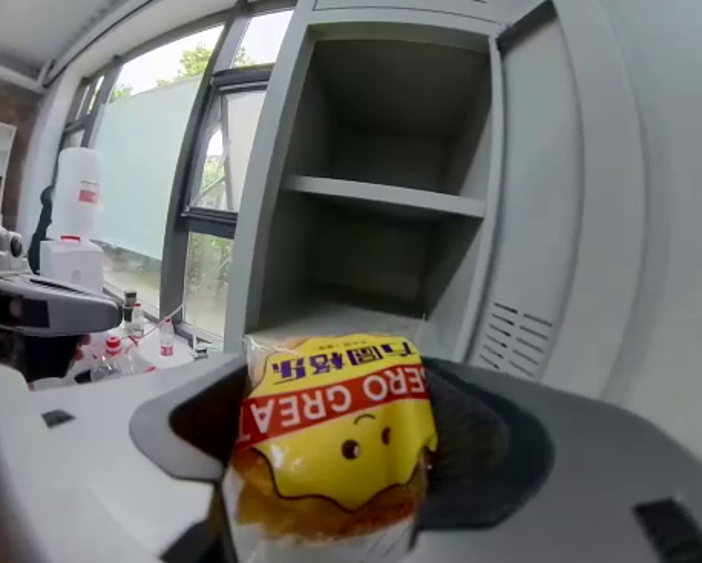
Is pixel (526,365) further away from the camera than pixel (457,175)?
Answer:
No
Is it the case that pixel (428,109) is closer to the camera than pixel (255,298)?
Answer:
No
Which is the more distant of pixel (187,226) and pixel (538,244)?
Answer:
Looks like pixel (187,226).
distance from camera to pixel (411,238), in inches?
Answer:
That's 24.4 inches.
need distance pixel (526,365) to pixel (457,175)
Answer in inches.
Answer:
That's roughly 14.1 inches.
